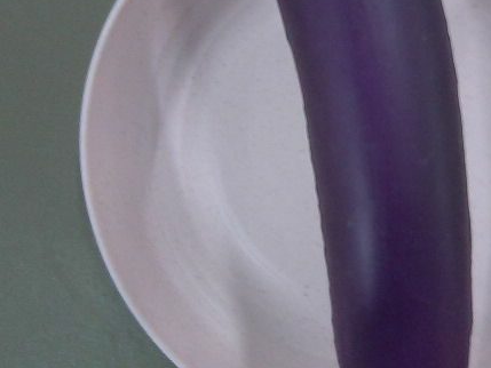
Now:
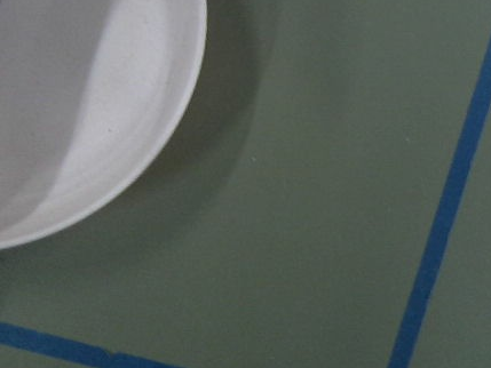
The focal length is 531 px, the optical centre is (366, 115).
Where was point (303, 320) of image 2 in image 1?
out of view
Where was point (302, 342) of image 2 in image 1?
out of view
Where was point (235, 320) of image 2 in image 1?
out of view
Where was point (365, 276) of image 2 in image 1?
out of view
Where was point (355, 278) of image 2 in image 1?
out of view
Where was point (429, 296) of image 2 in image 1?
out of view
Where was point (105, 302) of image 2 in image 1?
out of view
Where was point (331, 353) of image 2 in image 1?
out of view
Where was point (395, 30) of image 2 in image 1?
out of view
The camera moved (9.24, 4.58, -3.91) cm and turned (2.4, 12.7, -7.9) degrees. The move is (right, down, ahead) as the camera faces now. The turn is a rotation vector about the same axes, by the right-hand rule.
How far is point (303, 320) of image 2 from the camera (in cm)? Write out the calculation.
Same point in image 1: out of view, so can't triangulate
Depth by eye ≈ 26.1 cm
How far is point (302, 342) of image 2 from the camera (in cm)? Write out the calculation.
Same point in image 1: out of view, so can't triangulate
Depth by eye ≈ 26.1 cm
